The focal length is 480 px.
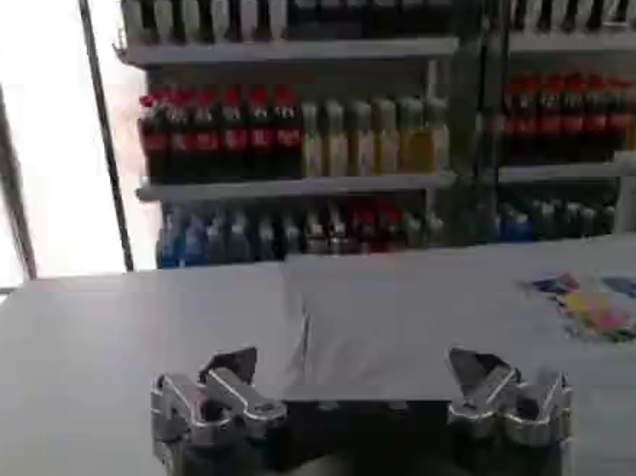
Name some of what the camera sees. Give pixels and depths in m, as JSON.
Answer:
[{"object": "shirt", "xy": [557, 330], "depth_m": 0.435}]

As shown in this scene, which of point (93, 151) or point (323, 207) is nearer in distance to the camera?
point (323, 207)

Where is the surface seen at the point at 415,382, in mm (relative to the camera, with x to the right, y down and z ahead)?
(76, 114, 373)

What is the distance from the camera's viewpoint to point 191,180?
1330 millimetres

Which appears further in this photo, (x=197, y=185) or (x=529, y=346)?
(x=197, y=185)

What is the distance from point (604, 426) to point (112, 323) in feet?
1.417

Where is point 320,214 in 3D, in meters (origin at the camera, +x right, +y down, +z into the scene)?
(0.010, -0.074, 1.540)

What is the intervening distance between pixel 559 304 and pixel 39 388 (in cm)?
48.3

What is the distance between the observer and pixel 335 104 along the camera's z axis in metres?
1.355

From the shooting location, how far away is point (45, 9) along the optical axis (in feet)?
5.697

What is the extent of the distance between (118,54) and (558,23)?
1.181 meters

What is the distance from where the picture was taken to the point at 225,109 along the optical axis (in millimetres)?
1292

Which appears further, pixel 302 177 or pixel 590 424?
pixel 302 177

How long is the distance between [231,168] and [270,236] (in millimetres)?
221

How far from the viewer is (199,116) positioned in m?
1.278

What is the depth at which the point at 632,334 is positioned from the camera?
423 millimetres

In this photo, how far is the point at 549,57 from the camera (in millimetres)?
1601

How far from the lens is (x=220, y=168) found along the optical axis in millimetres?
1328
